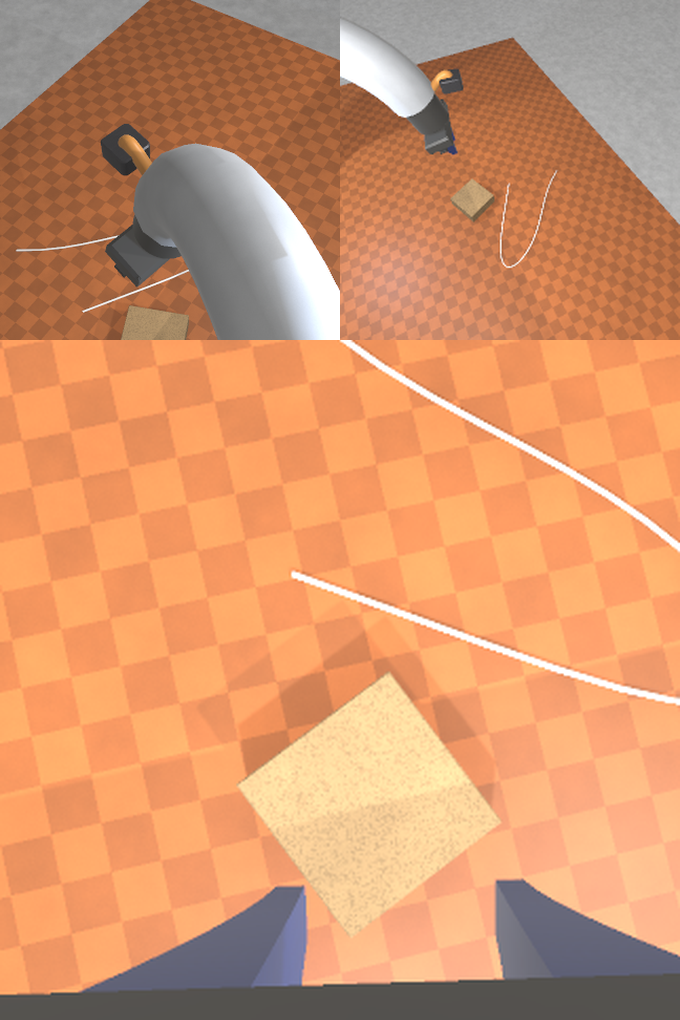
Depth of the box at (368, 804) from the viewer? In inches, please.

14.7 in

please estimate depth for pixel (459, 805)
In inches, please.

14.6 in

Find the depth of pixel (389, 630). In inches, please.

16.4 in

